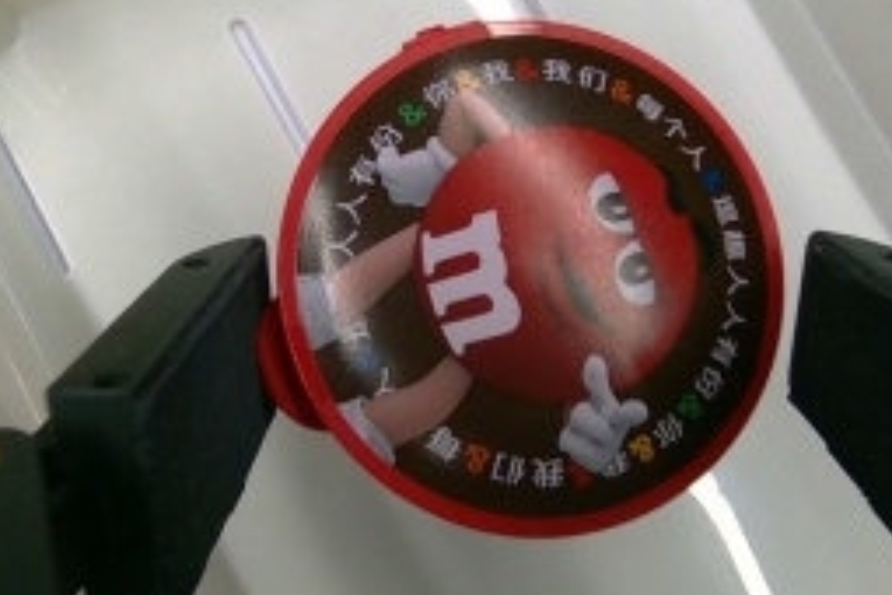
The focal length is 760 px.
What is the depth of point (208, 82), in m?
0.17
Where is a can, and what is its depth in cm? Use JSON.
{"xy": [526, 281], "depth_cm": 8.0}
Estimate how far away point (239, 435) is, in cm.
8.2
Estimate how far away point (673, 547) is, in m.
0.17
